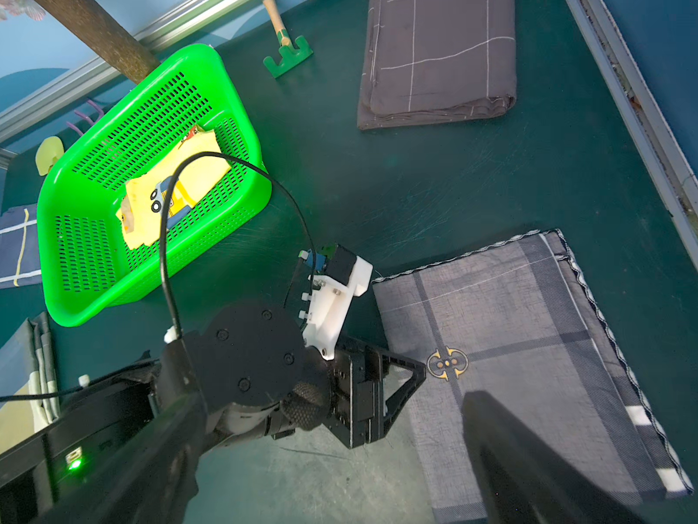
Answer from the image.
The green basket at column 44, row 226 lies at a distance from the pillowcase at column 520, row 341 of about 26 inches.
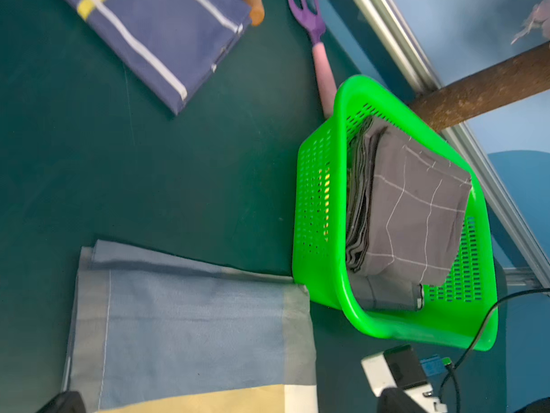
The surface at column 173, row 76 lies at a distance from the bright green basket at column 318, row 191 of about 7 inches.
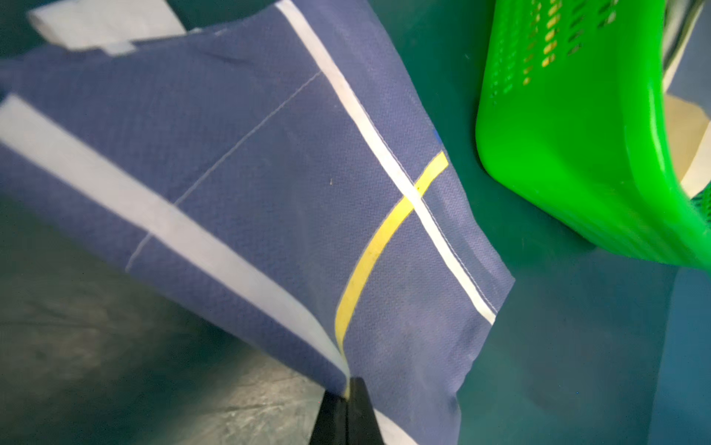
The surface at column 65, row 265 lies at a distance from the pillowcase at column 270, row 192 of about 3 inches.
